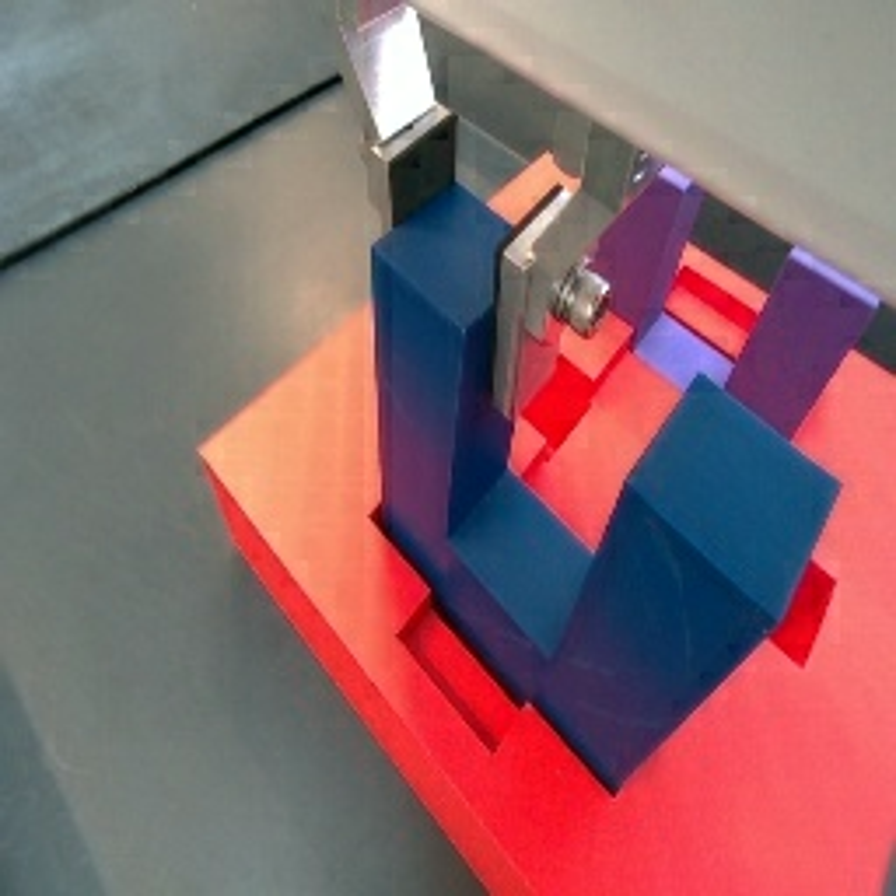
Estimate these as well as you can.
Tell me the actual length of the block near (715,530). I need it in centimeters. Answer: I'd put the block near (715,530) at 8.8 cm.
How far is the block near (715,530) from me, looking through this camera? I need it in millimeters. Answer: About 99 mm from the camera.
